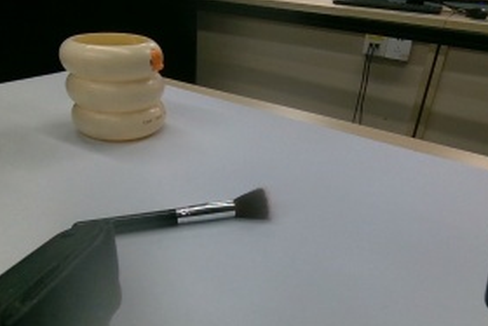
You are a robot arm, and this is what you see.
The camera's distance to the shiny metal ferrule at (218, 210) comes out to 11.7 in.
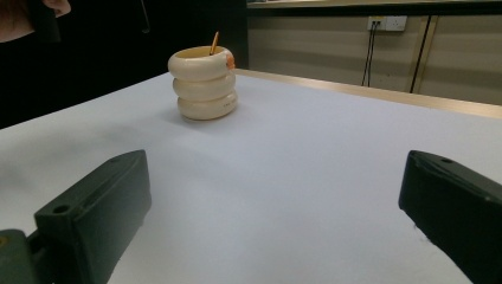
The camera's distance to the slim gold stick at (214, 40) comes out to 16.6 in.
